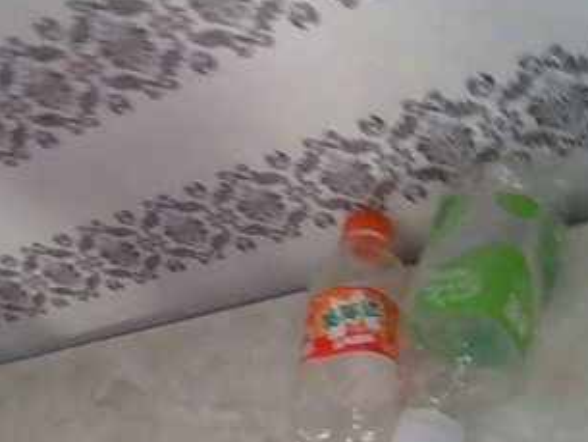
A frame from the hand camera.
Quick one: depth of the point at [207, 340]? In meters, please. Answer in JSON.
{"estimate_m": 0.533}
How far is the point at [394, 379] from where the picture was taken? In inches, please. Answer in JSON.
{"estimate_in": 15.2}
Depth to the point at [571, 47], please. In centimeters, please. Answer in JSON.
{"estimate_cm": 37.7}
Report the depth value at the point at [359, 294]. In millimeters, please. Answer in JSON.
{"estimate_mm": 411}
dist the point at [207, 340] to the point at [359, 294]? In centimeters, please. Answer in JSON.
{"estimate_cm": 16.2}
